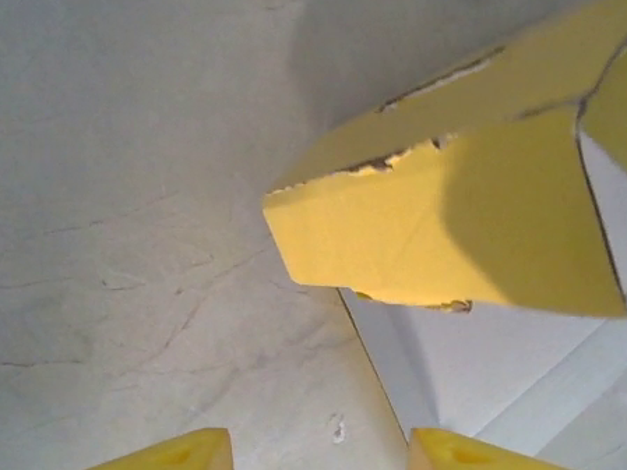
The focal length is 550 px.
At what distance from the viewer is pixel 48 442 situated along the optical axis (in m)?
0.17

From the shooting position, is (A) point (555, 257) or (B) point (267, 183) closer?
(A) point (555, 257)

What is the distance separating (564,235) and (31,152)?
5.98 inches

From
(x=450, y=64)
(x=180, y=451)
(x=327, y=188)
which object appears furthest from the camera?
(x=450, y=64)

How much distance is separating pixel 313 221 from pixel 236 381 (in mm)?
78

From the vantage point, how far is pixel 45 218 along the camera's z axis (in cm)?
16.9

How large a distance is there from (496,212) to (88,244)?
132mm

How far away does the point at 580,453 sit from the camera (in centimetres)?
29.5

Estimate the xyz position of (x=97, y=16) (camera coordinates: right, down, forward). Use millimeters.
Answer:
(-69, -70, 176)

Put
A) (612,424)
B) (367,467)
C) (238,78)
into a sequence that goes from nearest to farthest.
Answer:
(238,78), (367,467), (612,424)

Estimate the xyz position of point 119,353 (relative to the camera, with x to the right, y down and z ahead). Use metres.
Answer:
(-0.064, 0.039, 0.179)

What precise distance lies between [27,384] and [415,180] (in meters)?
0.14

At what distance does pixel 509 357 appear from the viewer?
10.51 inches

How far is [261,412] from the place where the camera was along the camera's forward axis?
204 millimetres

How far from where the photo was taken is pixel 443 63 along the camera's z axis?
0.25 metres

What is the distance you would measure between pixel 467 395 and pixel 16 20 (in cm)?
23.1

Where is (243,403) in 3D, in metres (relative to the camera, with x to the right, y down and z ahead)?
(-0.026, 0.062, 0.200)

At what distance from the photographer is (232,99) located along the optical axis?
0.20 metres

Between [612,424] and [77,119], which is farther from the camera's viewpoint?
[612,424]

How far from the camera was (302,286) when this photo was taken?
0.21 m

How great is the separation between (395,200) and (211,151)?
0.10 meters

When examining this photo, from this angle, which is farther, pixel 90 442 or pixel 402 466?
pixel 402 466

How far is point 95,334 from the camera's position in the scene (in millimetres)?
176
